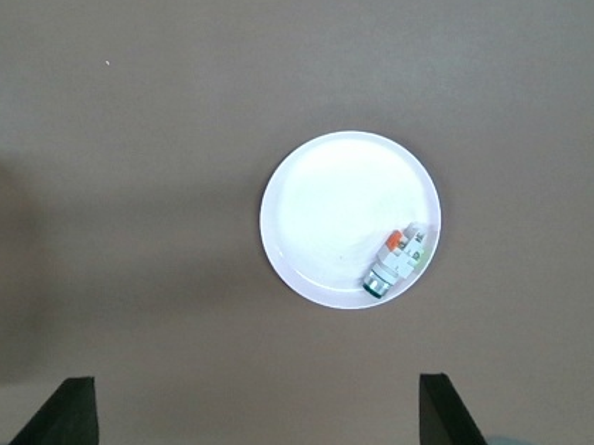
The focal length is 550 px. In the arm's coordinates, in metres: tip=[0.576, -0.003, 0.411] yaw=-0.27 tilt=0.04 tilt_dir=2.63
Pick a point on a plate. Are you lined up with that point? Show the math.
Plate: at (352, 187)
Going straight down, the gripper lands at: (297, 202)
Gap right in the picture ≈ 0.057 m
Gap up in the picture ≈ 0.014 m
Picture right, in the arm's axes = (cos(yaw), sin(yaw)) = (cos(-0.27), sin(-0.27)) = (0.964, -0.267)
Picture up, in the arm's axes = (-sin(yaw), cos(yaw)) = (0.267, 0.964)
Move = gap right × picture right + gap up × picture up = 0.057 × (0.964, -0.267) + 0.014 × (0.267, 0.964) = (0.059, -0.002) m
Target = tip + move = (0.576, -0.003) + (0.059, -0.002) = (0.635, -0.005) m
Length of the move = √(0.059² + (-0.002)²) = 0.059 m
Lined up (within 0.02 m)? 0.059 ≥ 0.02, so no
